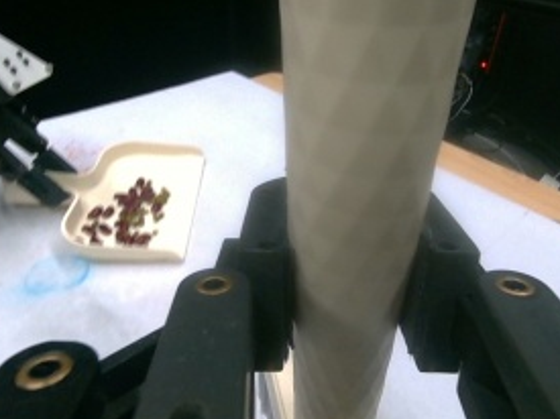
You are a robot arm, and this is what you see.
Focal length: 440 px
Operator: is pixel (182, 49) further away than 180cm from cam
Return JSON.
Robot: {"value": false}
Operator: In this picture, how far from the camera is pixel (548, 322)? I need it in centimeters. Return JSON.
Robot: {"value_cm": 6.0}
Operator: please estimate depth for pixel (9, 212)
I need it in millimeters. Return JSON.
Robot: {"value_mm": 429}
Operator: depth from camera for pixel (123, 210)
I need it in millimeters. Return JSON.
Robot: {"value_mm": 432}
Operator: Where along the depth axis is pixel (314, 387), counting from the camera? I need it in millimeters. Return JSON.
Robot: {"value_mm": 96}
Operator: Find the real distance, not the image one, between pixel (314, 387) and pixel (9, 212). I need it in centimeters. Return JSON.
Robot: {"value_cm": 42.6}
